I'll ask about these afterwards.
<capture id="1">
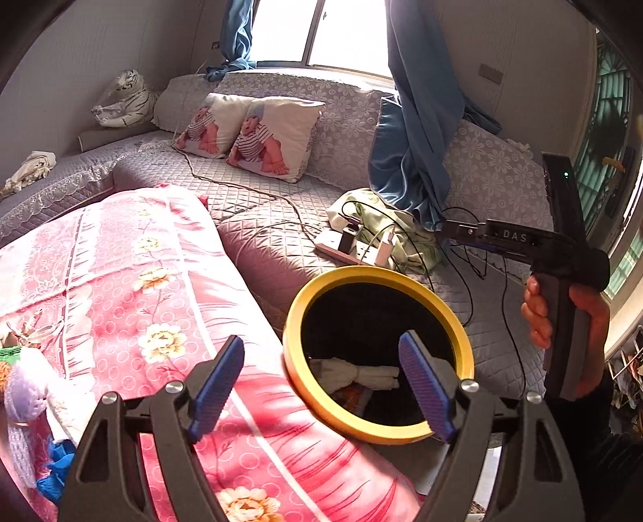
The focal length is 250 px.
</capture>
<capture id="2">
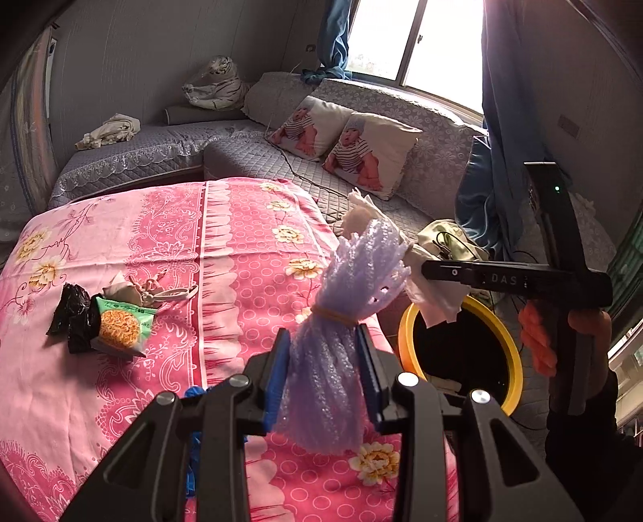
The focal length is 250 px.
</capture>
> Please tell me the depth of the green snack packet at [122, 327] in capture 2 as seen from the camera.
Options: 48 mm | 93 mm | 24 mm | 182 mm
182 mm
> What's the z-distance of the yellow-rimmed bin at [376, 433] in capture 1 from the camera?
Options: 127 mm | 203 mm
203 mm
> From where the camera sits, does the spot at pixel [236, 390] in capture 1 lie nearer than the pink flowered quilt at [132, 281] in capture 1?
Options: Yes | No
Yes
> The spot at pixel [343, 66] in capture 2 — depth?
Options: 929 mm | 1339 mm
1339 mm
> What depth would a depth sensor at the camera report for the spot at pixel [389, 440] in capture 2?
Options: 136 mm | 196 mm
196 mm
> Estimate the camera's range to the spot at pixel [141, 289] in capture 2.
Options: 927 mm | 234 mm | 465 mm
234 mm
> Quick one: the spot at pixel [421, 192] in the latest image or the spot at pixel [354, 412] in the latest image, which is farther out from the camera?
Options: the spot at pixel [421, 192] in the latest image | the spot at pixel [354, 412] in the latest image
the spot at pixel [421, 192] in the latest image
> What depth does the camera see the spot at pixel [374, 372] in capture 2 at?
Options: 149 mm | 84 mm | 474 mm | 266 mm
84 mm
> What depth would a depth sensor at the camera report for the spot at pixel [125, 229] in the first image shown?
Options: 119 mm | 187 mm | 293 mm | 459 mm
293 mm
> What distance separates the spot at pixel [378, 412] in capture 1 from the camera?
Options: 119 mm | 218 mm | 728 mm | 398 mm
398 mm
